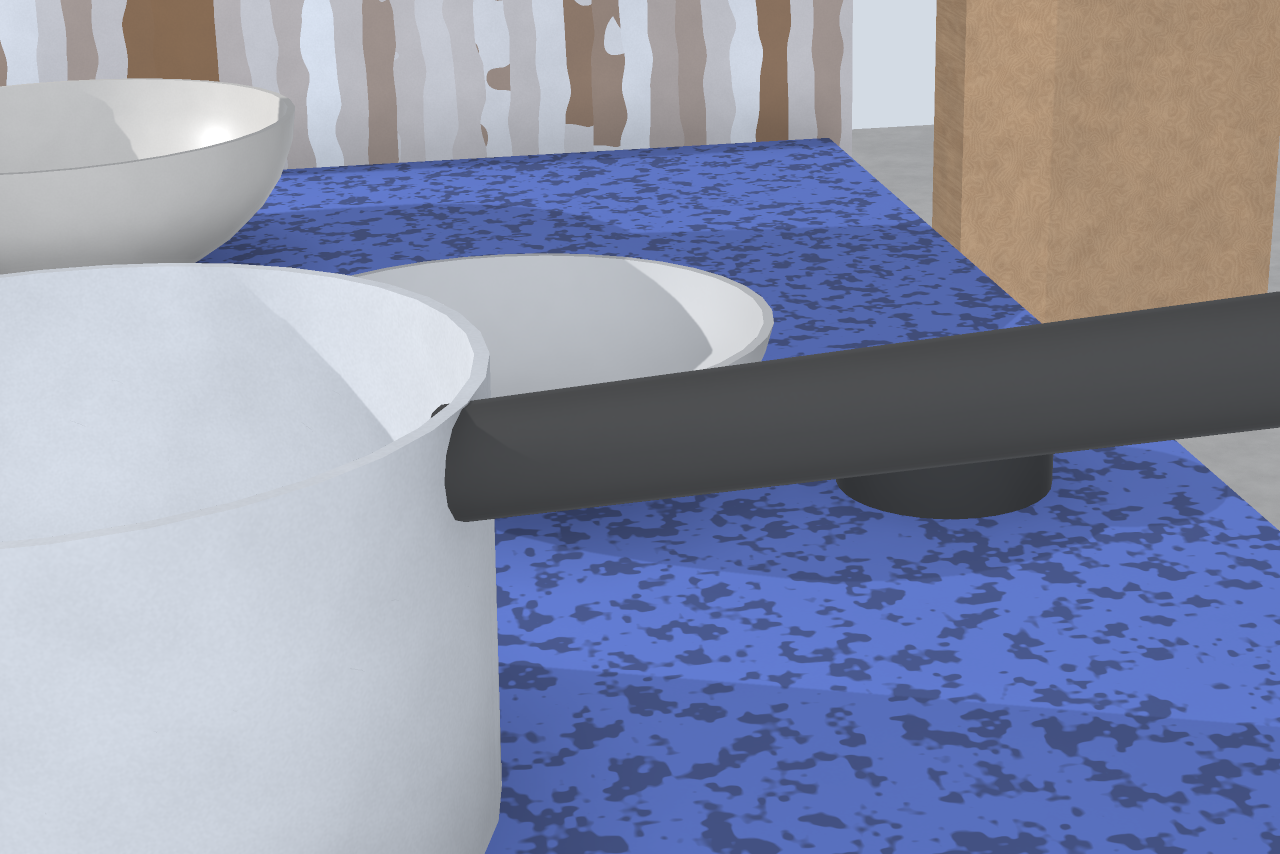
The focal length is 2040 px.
| depth order the point at x=141, y=113 vs the point at x=42, y=435 - farther | point at x=141, y=113 |
| the point at x=301, y=732 observed depth (cm) | 34.4 |
| camera range to the point at x=1024, y=249 (cm) | 284.5 |
| the point at x=606, y=293 distance from lens (cm) | 66.6 |
| farther from camera (the point at x=1196, y=375 vs the point at x=1168, y=781) | point at x=1168, y=781 |
| distance the point at x=1196, y=375 to the point at x=1168, y=781 (cm) | 12.9 |
